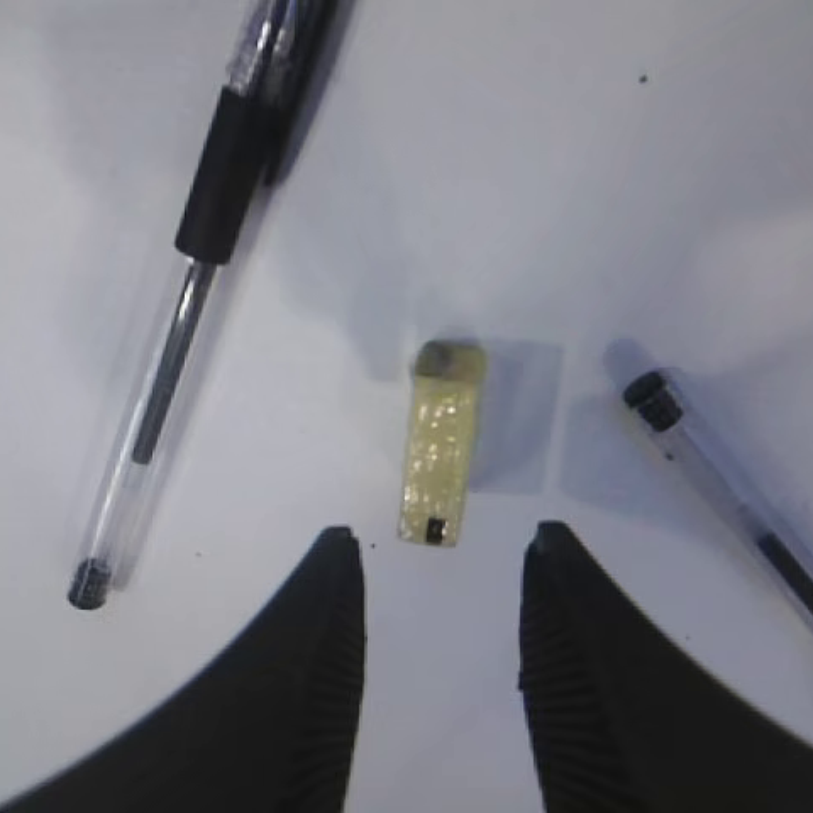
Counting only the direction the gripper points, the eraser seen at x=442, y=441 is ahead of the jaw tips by 2.6 centimetres.
